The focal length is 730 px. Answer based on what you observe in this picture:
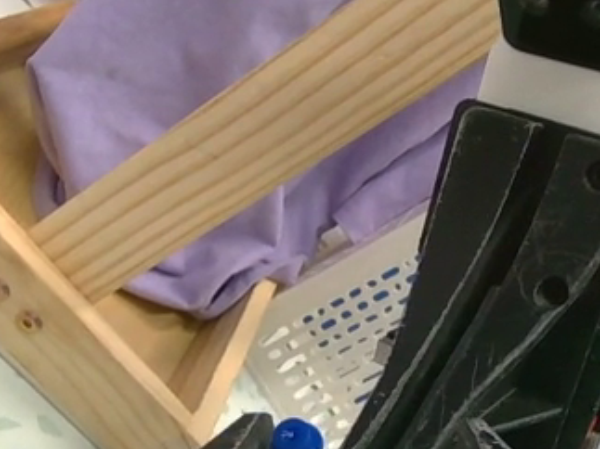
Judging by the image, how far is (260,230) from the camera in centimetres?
51.2

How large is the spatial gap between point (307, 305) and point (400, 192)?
0.413 ft

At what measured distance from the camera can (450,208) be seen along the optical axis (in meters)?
0.195

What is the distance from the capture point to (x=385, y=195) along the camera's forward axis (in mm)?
587

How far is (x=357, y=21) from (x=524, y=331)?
170 millimetres

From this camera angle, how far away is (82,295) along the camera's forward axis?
37.5cm

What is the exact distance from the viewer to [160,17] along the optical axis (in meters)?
0.408

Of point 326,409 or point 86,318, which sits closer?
point 86,318

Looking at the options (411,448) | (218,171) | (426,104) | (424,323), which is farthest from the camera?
(426,104)

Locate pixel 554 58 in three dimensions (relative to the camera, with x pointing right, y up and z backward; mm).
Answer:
(71, 47, -201)

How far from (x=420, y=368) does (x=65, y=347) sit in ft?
0.808

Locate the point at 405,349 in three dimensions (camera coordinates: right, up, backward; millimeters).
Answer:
(27, -32, -180)

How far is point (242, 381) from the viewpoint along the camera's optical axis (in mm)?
543

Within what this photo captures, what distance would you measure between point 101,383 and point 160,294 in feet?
0.358

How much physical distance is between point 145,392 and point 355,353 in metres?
0.197

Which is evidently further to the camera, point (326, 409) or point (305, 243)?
point (305, 243)

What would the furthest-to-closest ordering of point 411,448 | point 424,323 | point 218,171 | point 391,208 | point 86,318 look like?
point 391,208 → point 86,318 → point 218,171 → point 424,323 → point 411,448

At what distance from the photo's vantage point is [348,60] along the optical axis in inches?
12.06

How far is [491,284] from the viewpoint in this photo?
7.32 inches

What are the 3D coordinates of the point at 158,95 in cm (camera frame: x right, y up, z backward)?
(-7.6, 7.0, -42.4)

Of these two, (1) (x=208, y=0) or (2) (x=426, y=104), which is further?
(2) (x=426, y=104)

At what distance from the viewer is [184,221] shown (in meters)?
0.351

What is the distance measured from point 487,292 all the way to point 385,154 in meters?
0.397
